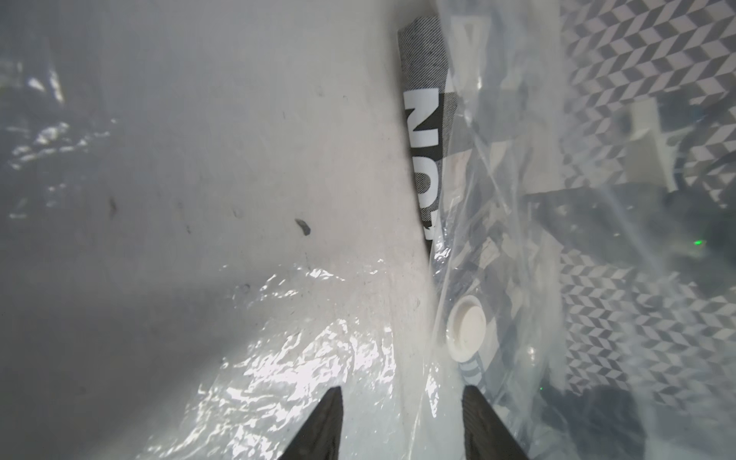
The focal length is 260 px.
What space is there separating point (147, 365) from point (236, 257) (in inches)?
1.69

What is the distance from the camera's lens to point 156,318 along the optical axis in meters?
0.09

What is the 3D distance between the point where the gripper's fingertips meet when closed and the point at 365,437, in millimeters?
99

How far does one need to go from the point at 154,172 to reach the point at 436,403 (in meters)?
0.24

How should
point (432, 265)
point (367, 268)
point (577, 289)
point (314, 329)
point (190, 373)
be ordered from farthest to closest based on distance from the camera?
1. point (577, 289)
2. point (432, 265)
3. point (367, 268)
4. point (314, 329)
5. point (190, 373)

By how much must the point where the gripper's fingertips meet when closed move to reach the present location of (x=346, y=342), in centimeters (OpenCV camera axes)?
(-1.7, 0.9, 5.5)

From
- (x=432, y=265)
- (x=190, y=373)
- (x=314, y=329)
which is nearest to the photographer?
(x=190, y=373)

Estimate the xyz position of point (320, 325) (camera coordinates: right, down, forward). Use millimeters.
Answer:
(-29, 45, 137)

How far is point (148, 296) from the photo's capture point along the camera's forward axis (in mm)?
87

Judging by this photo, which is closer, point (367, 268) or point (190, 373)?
point (190, 373)

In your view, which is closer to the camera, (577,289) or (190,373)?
(190,373)

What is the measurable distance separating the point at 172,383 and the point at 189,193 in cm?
6.4

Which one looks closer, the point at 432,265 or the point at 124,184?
the point at 124,184

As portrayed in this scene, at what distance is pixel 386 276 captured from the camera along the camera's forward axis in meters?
0.17

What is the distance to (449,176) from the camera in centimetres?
19.6

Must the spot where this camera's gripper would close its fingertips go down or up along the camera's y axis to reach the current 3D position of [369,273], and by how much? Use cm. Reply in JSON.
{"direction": "up", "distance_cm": 2.8}

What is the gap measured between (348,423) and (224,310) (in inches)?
4.01

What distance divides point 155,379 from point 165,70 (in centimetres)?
10.0

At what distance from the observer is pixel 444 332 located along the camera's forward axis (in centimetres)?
22.2

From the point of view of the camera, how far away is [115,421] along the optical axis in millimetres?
82

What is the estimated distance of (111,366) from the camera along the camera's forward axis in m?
0.08

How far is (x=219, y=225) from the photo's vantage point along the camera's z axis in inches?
4.01

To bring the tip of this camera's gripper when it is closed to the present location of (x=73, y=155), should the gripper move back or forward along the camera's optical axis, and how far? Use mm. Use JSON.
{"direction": "back", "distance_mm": 20}

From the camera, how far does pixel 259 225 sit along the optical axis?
0.370 feet

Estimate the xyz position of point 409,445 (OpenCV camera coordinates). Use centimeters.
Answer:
(2.7, 15.3, 19.9)

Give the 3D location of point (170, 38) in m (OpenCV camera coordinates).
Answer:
(-0.071, -0.064, 0.089)

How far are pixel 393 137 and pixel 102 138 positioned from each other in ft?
0.46
